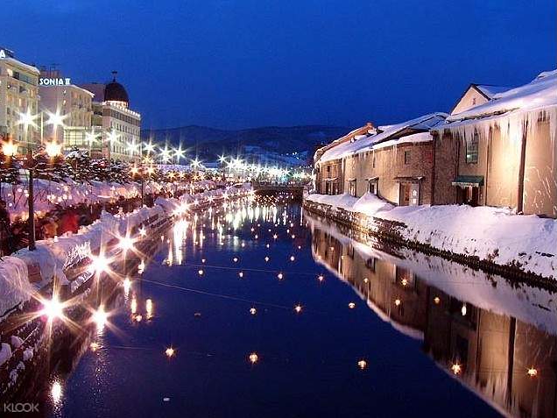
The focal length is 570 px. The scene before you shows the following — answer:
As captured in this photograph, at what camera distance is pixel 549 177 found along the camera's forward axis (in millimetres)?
22235

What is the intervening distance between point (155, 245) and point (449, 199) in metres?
17.0

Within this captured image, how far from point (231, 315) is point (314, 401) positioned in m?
5.99

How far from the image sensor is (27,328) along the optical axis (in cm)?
1032

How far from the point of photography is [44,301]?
39.1 ft

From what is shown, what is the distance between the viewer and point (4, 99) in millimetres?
79937

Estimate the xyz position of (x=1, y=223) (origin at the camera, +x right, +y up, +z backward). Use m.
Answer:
(-7.14, -0.36, -14.74)

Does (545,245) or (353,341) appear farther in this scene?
(545,245)

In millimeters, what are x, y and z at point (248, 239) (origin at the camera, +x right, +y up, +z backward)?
(-1765, -1791, -33437)

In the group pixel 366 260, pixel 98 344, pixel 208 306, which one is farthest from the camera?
pixel 366 260

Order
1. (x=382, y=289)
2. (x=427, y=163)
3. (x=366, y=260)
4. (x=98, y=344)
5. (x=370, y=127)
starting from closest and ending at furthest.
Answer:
1. (x=98, y=344)
2. (x=382, y=289)
3. (x=366, y=260)
4. (x=427, y=163)
5. (x=370, y=127)

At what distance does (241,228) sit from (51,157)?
1719cm

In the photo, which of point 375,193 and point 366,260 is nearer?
point 366,260

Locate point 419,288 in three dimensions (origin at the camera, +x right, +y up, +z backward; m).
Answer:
(4.64, -2.61, -18.77)

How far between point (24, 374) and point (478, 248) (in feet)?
59.1

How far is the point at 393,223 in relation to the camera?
109 feet

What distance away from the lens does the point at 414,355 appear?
11.9m

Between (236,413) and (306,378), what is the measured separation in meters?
1.96

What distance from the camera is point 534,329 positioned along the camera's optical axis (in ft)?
44.8

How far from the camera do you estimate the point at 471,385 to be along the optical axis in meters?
10.2

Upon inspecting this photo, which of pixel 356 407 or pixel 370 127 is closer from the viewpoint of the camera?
pixel 356 407

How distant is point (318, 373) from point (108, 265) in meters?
11.3

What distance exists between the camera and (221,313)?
15.1 metres
